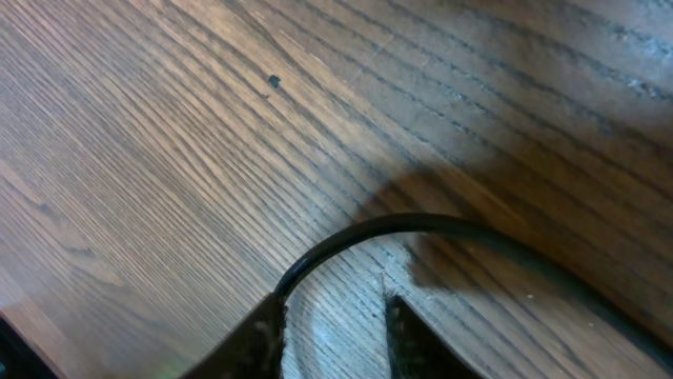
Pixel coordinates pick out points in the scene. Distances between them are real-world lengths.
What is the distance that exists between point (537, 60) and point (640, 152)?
0.028 meters

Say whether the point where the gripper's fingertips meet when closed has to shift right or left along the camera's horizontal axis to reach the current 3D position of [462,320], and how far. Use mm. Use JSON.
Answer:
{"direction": "right", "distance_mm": 38}

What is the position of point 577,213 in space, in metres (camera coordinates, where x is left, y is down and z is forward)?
(-0.055, 0.005, 0.077)

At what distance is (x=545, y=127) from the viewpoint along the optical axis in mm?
75

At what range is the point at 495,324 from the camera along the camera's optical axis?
9.6 centimetres

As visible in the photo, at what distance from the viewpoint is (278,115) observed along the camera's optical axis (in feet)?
0.344

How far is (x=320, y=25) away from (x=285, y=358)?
0.422 feet

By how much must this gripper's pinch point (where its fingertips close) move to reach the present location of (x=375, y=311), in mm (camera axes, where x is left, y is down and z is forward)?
(-14, 6, 18)

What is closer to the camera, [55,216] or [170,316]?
[170,316]

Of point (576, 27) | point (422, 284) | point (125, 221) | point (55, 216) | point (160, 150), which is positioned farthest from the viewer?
point (55, 216)

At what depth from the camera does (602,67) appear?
67 millimetres

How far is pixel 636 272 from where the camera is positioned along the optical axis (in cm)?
7.6

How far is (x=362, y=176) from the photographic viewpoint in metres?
0.099

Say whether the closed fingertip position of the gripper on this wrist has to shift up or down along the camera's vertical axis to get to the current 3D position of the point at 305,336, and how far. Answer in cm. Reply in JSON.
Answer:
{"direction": "down", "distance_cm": 2.4}

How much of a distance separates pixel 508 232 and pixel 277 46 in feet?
0.263

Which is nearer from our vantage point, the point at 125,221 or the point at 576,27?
the point at 576,27

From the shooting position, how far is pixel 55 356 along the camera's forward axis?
289mm

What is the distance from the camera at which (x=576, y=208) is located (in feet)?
0.253

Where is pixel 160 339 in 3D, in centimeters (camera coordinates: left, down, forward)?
(10.0, 8.4, 19.1)

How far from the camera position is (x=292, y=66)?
9.7 cm

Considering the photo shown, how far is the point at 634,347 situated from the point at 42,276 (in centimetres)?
32.4

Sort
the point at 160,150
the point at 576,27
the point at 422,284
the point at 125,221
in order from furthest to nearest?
the point at 125,221, the point at 160,150, the point at 422,284, the point at 576,27

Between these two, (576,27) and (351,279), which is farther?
(351,279)

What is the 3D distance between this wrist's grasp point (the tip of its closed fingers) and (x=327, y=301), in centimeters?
2.8

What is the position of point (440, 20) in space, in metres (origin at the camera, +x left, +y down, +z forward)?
(-0.023, -0.038, 0.077)

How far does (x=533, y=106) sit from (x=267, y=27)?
0.072m

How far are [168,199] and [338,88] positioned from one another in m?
0.093
